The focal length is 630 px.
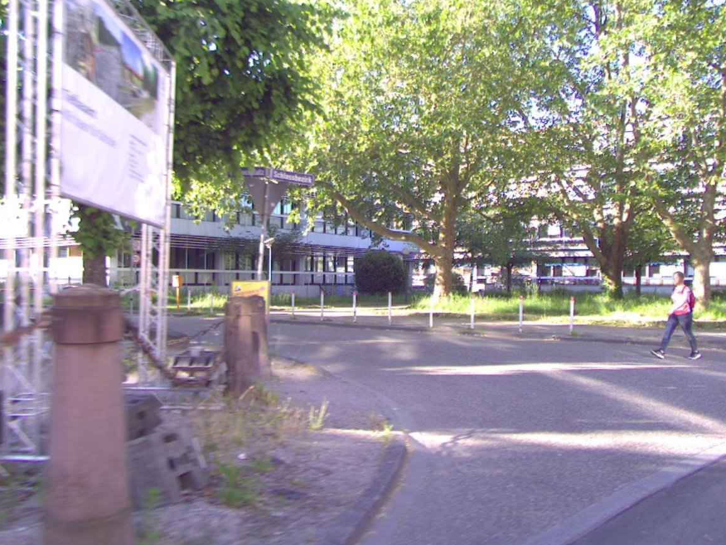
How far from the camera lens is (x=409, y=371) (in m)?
9.67

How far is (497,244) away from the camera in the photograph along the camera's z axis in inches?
1638

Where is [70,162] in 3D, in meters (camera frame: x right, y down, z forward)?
(-1.97, -0.71, 4.11)

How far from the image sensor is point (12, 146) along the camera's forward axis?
12.2ft

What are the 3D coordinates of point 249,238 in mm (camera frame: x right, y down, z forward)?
(-6524, -1869, 35733)

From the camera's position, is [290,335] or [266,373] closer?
[266,373]

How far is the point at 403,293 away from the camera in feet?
133

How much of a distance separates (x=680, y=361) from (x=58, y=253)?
404 inches

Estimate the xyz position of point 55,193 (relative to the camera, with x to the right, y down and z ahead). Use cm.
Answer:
(-196, -48, 389)

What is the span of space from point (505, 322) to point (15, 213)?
17.3 m

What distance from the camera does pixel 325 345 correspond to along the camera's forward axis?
1316cm

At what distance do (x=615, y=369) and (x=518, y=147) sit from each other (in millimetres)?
11457

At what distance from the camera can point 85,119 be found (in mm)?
4351

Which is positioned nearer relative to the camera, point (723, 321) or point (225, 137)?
point (225, 137)

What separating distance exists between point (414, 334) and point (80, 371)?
10916 millimetres

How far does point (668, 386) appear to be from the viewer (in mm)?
8533

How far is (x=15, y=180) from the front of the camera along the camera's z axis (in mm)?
3727

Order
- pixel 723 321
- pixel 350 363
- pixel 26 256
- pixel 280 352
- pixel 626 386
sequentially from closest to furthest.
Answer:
pixel 26 256, pixel 626 386, pixel 350 363, pixel 280 352, pixel 723 321

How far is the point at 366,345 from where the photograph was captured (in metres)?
13.1

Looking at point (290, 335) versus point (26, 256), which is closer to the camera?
point (26, 256)

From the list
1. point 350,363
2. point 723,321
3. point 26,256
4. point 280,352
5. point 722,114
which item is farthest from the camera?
point 722,114

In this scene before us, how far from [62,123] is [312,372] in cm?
608

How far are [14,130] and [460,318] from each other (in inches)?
707
